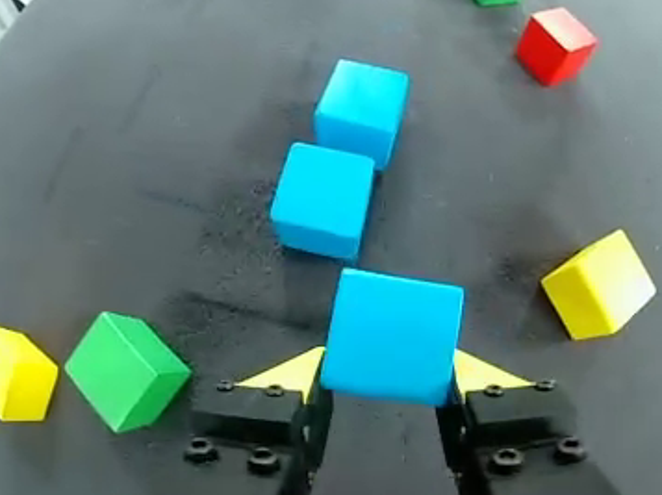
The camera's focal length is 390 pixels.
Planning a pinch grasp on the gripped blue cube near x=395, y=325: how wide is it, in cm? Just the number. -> 3.0
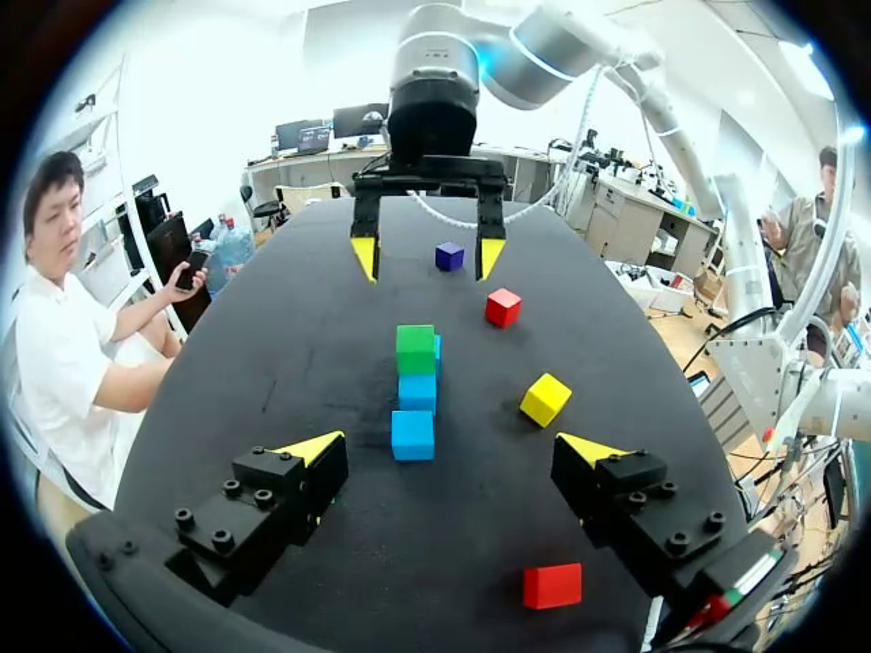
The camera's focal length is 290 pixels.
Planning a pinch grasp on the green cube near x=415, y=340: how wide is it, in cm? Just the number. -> 3.0
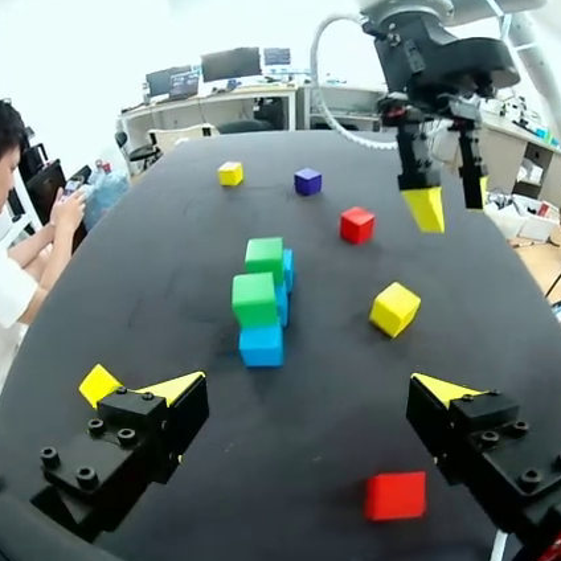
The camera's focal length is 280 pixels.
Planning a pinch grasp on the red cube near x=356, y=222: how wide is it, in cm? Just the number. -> 4.1
